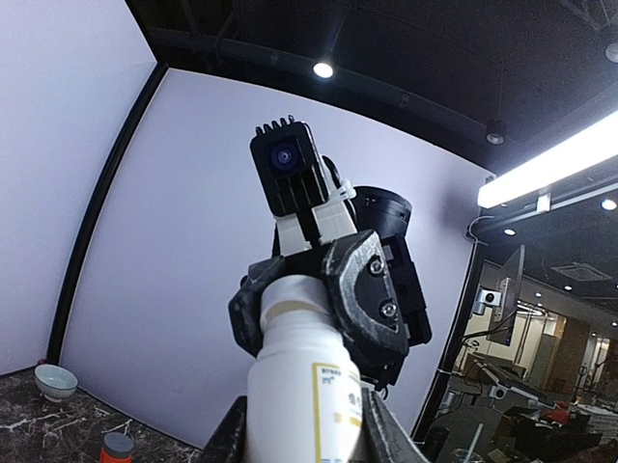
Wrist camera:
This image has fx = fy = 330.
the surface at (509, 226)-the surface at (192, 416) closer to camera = The surface at (509, 226)
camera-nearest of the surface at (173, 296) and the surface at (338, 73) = The surface at (173, 296)
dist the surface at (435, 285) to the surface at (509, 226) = 0.247 m
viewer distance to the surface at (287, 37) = 2.870 m
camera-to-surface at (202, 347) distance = 0.755 m
